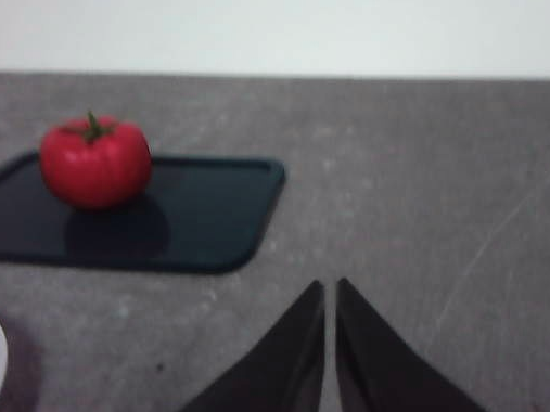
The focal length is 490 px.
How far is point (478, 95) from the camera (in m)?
0.630
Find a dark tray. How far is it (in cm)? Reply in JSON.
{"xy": [202, 213], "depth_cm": 39.4}
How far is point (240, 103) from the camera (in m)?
0.617
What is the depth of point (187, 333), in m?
0.289
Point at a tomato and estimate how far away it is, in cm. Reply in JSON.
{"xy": [96, 164], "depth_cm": 36.7}
